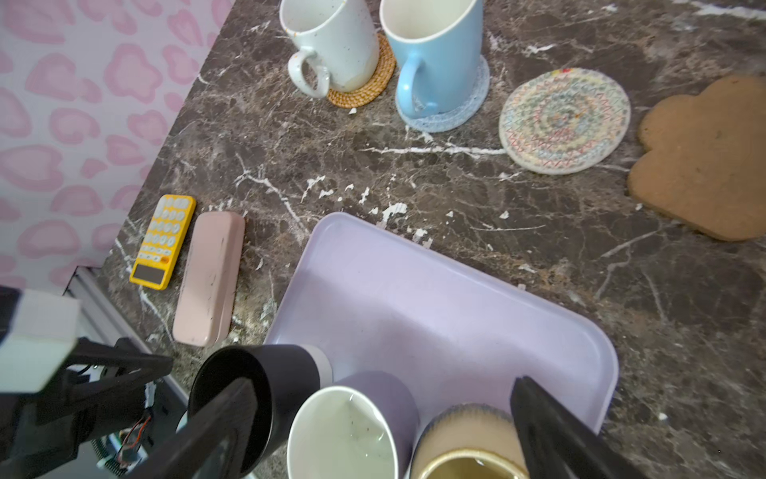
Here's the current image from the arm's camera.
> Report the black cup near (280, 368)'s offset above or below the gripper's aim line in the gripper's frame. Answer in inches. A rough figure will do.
4 in down
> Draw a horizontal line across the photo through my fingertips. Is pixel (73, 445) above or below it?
below
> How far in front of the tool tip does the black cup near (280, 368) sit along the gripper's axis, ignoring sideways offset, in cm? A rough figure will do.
9 cm
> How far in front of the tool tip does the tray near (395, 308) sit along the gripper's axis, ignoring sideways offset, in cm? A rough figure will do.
16 cm
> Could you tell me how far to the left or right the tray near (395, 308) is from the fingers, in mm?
18 mm to the right
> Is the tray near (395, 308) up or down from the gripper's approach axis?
down
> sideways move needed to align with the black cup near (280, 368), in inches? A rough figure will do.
3 in to the left
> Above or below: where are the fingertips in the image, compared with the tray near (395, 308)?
below
